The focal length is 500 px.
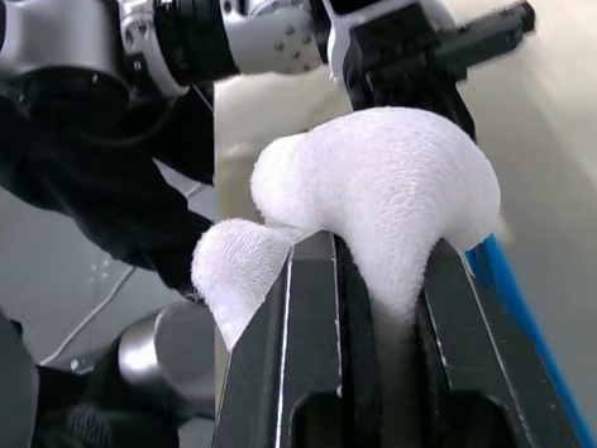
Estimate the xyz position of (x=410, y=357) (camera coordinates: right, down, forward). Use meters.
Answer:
(0.015, 0.018, 0.067)

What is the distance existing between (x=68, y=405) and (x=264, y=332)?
0.41 metres

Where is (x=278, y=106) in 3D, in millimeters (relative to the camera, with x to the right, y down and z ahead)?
(-15, -88, 373)

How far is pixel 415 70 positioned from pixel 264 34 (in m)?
0.12

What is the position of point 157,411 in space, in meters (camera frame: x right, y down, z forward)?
(-0.110, 0.146, 0.395)

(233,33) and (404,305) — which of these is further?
(233,33)

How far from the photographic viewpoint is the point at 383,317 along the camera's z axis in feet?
0.23

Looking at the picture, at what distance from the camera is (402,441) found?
0.223 feet

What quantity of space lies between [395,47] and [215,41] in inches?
5.40

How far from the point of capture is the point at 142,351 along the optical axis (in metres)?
0.41

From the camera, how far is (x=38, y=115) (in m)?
0.31

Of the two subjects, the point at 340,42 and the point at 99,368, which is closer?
the point at 340,42

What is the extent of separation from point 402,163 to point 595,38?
11.23 inches

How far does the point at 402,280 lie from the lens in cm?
6.9

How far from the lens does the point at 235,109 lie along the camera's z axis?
1.278 feet

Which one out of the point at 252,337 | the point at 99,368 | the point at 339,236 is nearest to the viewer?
the point at 252,337

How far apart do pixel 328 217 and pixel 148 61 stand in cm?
26.3

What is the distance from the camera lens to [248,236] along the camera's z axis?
0.325ft

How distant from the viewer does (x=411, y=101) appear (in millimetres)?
216

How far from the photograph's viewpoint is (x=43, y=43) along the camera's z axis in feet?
0.95

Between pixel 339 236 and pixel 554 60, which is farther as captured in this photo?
pixel 554 60

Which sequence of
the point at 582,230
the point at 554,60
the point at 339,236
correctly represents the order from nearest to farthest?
the point at 339,236 < the point at 582,230 < the point at 554,60

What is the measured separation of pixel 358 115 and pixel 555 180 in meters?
0.20
